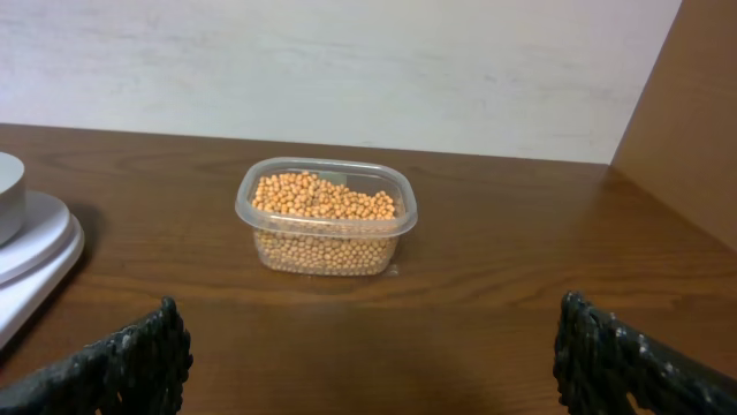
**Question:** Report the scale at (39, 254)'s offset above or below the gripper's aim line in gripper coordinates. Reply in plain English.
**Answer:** The up/down move of the end effector in its own frame that lines it up with the scale at (39, 254) is 82mm down.

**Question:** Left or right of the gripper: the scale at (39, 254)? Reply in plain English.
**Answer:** With the gripper as reference, the scale at (39, 254) sits to the left.

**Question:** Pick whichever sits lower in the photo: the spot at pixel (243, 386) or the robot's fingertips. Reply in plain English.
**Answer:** In the photo, the spot at pixel (243, 386) appears lower than the robot's fingertips.

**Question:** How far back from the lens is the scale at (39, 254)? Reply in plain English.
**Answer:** The scale at (39, 254) appears at a camera distance of 286mm.

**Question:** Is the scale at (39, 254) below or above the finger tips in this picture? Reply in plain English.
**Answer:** The scale at (39, 254) appears above the finger tips in the picture.

